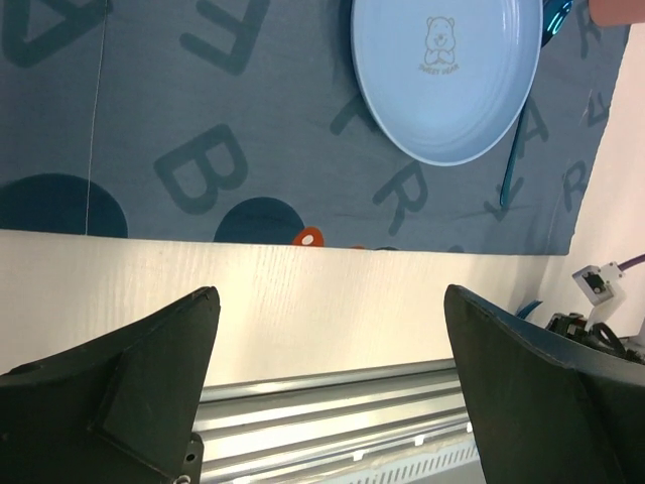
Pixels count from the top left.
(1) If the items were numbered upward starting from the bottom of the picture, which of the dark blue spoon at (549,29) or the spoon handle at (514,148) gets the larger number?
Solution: The dark blue spoon.
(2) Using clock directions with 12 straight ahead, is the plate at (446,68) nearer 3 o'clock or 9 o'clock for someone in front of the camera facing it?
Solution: 9 o'clock.
